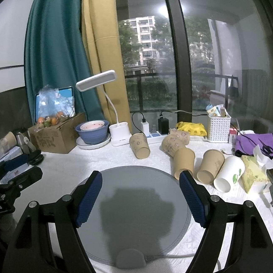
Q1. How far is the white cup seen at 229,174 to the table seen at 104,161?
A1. 41.1 cm

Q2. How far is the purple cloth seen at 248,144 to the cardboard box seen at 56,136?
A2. 80.9 cm

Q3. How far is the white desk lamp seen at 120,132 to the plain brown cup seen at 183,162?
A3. 35.7 cm

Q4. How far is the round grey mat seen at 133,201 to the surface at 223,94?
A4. 72.4 cm

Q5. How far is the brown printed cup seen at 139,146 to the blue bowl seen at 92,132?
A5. 22.3 cm

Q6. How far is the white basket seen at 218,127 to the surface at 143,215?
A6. 45.0 cm

